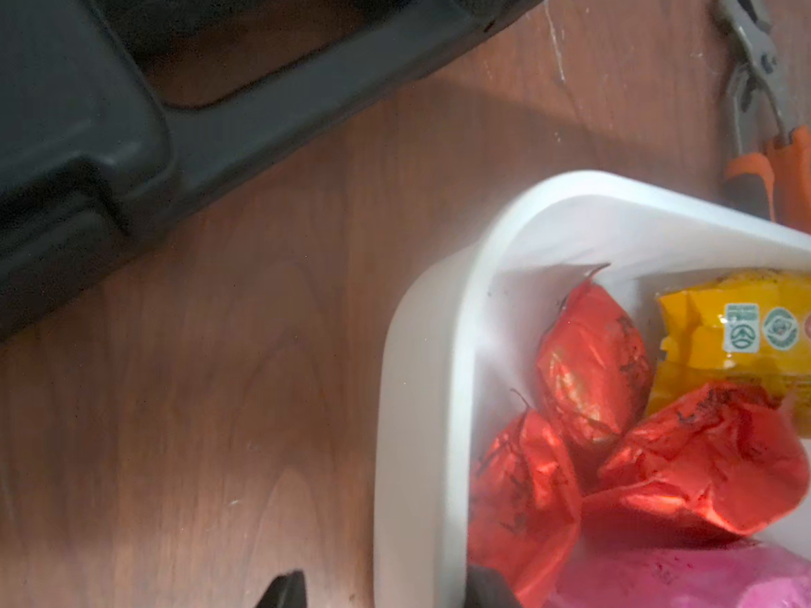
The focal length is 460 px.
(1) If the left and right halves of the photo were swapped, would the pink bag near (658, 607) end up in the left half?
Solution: Yes.
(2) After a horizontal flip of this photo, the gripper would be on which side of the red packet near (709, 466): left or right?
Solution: Right.
